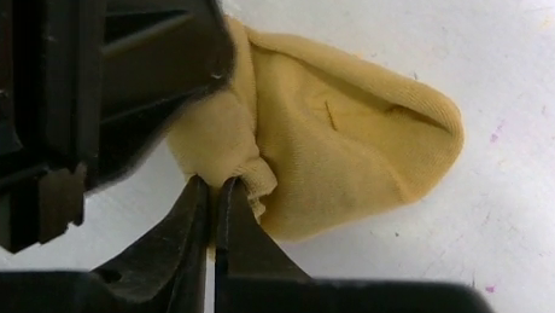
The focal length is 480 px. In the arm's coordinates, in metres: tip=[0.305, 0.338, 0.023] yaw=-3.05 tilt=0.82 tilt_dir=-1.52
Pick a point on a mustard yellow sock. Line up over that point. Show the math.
Mustard yellow sock: at (334, 139)
Where the gripper would land: (216, 167)
Gap right in the picture ≈ 0.036 m
Gap up in the picture ≈ 0.012 m
Picture right, in the arm's axes = (cos(yaw), sin(yaw)) = (cos(-3.05), sin(-3.05)) = (-0.996, -0.091)
Picture up, in the arm's axes = (-sin(yaw), cos(yaw)) = (0.091, -0.996)
Move = gap right × picture right + gap up × picture up = 0.036 × (-0.996, -0.091) + 0.012 × (0.091, -0.996) = (-0.035, -0.015) m
New position = tip + move = (0.305, 0.338) + (-0.035, -0.015) = (0.270, 0.323) m
Length of the move = √((-0.035)² + (-0.015)²) = 0.038 m
Already lined up (within 0.02 m)? 0.038 ≥ 0.02, so no
